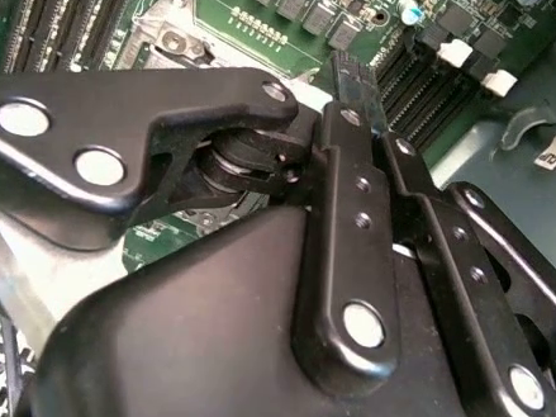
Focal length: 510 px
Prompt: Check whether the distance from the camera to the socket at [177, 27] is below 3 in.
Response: nope

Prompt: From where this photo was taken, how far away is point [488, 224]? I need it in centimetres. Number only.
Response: 11.6

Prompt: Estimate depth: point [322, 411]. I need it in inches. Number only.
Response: 2.5

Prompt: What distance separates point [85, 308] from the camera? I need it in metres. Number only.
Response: 0.063

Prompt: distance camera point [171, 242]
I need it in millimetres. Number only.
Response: 254

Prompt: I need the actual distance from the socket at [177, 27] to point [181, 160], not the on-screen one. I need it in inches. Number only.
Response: 3.8

